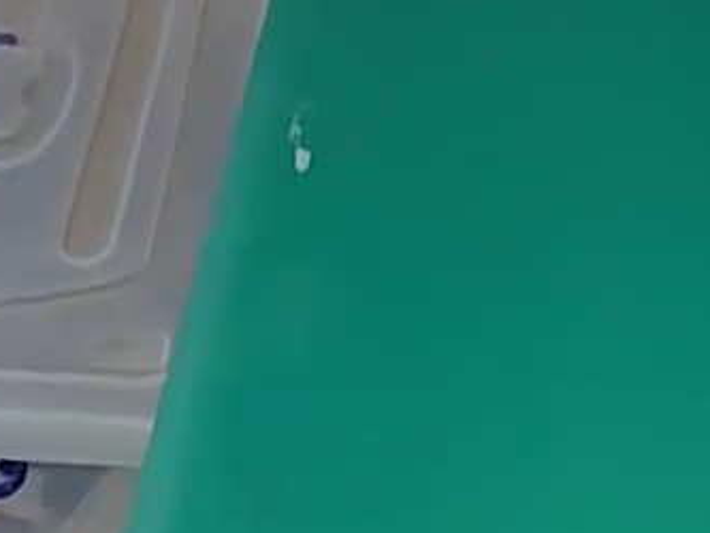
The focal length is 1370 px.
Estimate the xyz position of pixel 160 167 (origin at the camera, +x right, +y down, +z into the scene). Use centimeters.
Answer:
(-19.6, -10.0, 136.3)

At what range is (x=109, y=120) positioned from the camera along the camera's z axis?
51.12 inches

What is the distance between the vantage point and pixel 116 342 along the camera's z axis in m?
0.862

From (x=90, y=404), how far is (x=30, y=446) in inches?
1.69

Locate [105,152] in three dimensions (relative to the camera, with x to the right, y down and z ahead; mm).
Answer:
(-243, -110, 1309)

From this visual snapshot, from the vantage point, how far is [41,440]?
0.818 m

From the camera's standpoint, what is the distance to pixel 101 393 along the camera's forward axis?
83.0cm

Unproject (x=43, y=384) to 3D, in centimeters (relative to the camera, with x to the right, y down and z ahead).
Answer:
(-19.1, 7.2, 83.2)

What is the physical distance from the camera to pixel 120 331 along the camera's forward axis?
2.840 ft

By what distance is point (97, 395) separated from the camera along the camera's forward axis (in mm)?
828

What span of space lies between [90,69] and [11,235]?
0.382 meters

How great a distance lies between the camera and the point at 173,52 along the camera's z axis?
1.211 metres

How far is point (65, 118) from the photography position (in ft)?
3.288

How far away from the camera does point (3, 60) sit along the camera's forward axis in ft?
3.423
